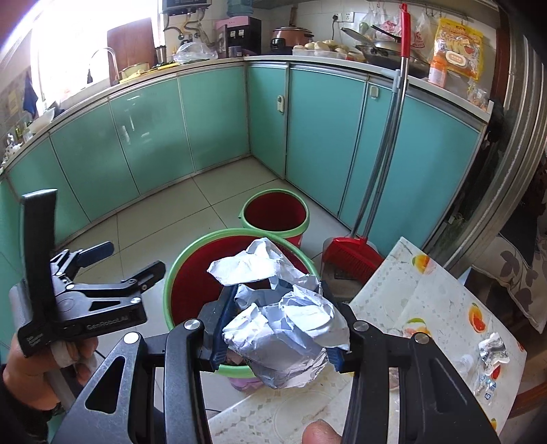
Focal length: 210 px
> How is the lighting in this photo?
Bright daylight from a window at the upper left
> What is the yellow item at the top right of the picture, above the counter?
It is a yellow and orange printed plastic package.
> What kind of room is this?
A kitchen
> What's the range from the camera to the crumpled silver foil wad at x=281, y=328? No need to be exact.
0.08 m
